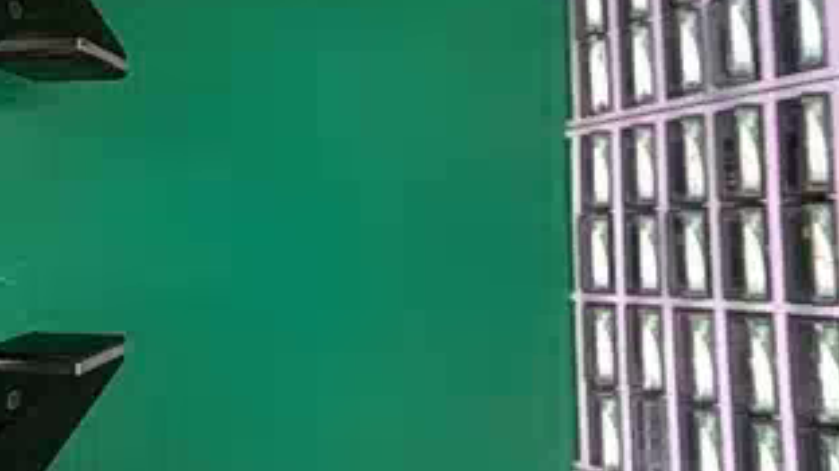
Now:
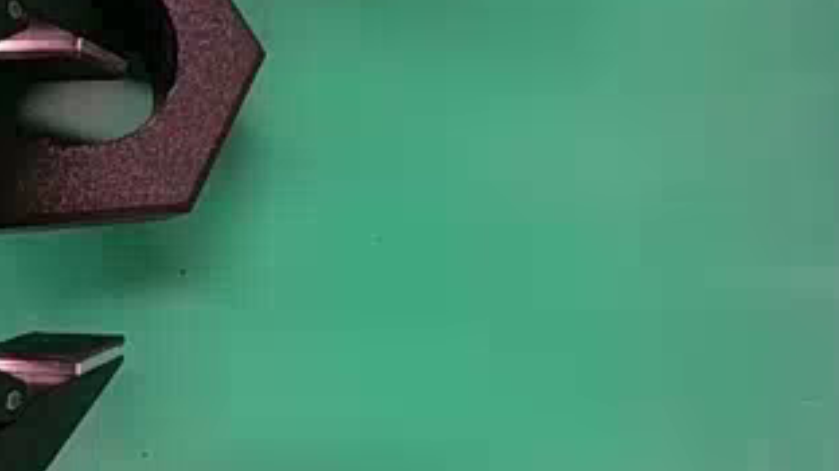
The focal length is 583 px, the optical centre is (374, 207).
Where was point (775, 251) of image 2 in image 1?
[490, 105]
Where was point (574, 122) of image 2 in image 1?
[316, 7]
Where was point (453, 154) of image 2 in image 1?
[220, 28]
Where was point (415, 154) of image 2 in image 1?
[190, 27]
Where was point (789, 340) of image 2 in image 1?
[505, 169]
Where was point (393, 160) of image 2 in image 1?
[173, 30]
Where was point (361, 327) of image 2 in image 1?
[160, 146]
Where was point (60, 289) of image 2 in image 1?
out of view
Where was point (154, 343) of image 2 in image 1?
[1, 153]
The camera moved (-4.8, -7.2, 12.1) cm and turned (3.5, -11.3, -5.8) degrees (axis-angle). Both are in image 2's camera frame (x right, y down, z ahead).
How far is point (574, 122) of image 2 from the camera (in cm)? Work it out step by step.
In image 1: (316, 7)
Lens distortion: small
Corrected for the turn = (316, 7) rotated by (-3.5, 11.3, 5.8) degrees = (450, 47)
Disparity in x = 450 - 574 = -124 px
Pixels from centre = 450 - 374 = 76 px
Depth = (focal length * move right - pixels from centre * move ahead) / disparity = (583 * (-4.8) - 76 * 12.1) / (-124) = (-2798.4 - 919.6) / (-124) = -3718 / (-124) = 30.0 cm
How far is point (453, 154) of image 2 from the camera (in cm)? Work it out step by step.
In image 1: (220, 28)
Lens distortion: small
Corrected for the turn = (220, 28) rotated by (-3.5, 11.3, 5.8) degrees = (356, 63)
Disparity in x = 356 - 453 = -97 px
Pixels from centre = 356 - 374 = -18 px
Depth = (focal length * move right - pixels from centre * move ahead) / disparity = (583 * (-4.8) - (-18) * 12.1) / (-97) = (-2798.4 - (-217.8)) / (-97) = -2580.6 / (-97) = 26.6 cm
